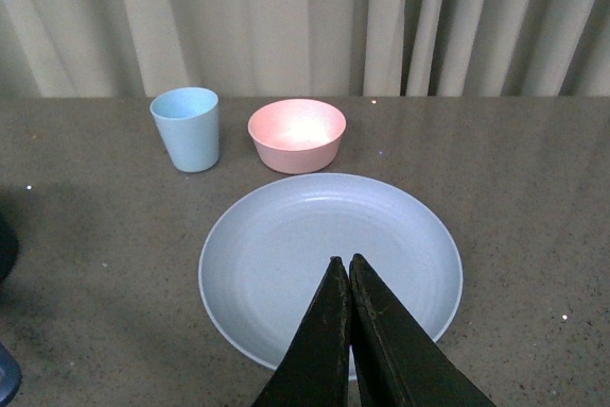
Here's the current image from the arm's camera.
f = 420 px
[INFO] length (the cup at x=183, y=142) (inches): 4.0
[INFO] far object the plate vs the cup at x=183, y=142: cup
[INFO] true width of the cup at x=183, y=142 (inches): 2.5
